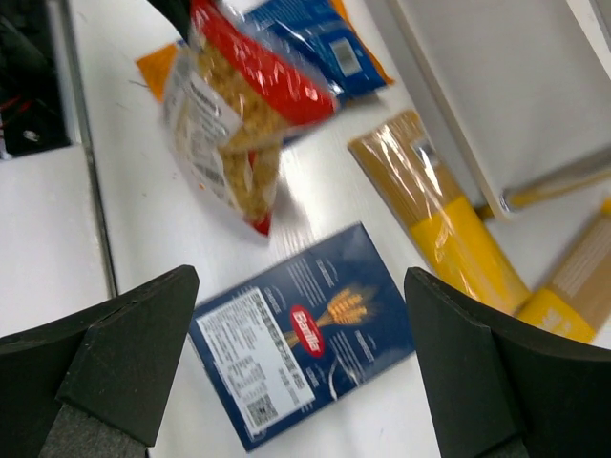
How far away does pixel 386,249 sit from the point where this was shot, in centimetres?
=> 44.7 cm
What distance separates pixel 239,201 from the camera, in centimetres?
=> 32.1 cm
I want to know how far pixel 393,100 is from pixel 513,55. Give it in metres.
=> 0.142 m
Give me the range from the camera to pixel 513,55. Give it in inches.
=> 16.9 in
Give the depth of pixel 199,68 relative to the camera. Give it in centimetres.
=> 24.2 cm
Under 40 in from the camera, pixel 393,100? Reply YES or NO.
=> YES
